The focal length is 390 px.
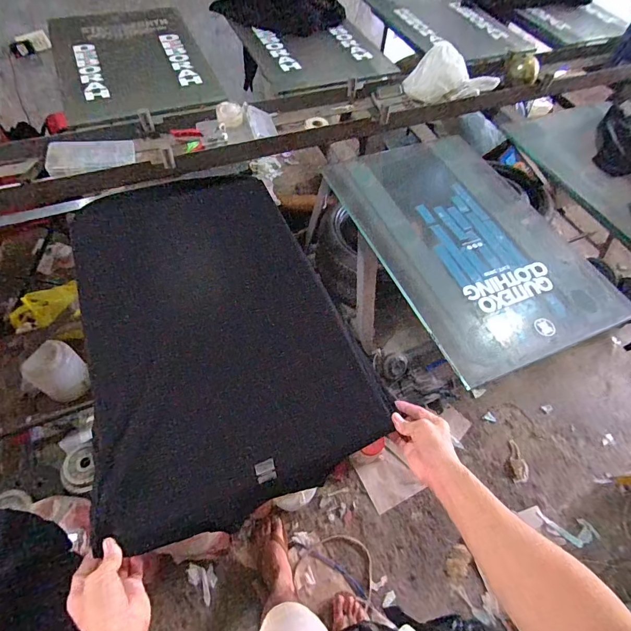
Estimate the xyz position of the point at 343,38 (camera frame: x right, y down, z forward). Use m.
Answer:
(0.097, -0.944, 1.329)

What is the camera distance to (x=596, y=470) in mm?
1477

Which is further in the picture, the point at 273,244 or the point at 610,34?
the point at 610,34

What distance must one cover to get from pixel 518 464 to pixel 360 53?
5.138ft

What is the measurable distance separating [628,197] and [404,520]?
1164 millimetres

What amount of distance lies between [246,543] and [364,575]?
15.52 inches

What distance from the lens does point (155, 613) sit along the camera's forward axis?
3.814 feet

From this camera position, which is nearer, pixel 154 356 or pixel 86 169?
pixel 154 356

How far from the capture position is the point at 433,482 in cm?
53.6

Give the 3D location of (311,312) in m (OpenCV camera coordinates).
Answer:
(-0.007, -0.006, 0.723)

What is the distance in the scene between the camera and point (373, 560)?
1283mm

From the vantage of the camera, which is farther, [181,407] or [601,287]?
[601,287]

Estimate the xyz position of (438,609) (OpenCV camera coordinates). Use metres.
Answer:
(0.387, 0.926, 1.227)

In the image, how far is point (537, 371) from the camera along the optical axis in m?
1.654

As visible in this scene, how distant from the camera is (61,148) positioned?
2.882ft

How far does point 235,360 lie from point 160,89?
0.885 meters

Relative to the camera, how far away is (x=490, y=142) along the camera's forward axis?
5.389 ft

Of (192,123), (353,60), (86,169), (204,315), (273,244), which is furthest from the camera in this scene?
(353,60)

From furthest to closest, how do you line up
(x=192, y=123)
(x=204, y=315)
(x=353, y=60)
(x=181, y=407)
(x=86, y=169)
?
(x=353, y=60)
(x=192, y=123)
(x=86, y=169)
(x=204, y=315)
(x=181, y=407)

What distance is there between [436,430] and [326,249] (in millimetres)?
1083

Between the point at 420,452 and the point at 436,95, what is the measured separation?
3.202 ft

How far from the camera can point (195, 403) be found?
2.143 ft

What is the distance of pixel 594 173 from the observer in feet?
3.195
